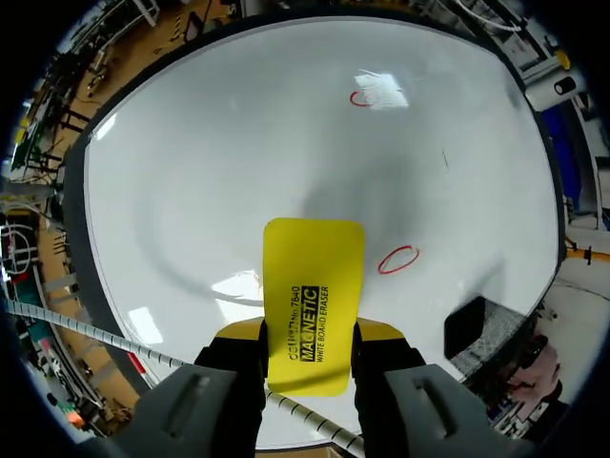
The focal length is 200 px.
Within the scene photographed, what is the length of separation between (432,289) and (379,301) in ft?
0.202

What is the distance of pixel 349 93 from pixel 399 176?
95 millimetres

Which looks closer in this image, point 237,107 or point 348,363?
point 348,363

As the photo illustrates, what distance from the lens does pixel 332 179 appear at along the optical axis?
0.163m

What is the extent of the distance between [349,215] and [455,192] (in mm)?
124

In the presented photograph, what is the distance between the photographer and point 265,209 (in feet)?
0.530

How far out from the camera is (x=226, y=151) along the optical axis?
0.514ft

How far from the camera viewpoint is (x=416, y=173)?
6.53 inches

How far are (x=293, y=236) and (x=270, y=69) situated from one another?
18.5cm

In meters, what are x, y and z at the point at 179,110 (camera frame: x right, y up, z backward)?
(-0.139, 0.131, -0.150)

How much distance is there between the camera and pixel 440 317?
0.582 feet

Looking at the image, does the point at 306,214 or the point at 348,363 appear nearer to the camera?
the point at 348,363

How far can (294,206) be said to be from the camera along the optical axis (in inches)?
6.40

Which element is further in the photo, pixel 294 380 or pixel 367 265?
pixel 367 265

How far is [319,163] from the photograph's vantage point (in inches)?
6.36

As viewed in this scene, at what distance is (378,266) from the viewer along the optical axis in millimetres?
169

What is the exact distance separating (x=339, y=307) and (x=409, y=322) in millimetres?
138

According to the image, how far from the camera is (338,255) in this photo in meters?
0.088

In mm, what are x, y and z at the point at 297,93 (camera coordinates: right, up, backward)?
(-12, 131, -156)

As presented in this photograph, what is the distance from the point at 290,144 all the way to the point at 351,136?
0.178 ft

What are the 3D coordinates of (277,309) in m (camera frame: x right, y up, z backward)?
(-0.015, -0.034, -0.086)
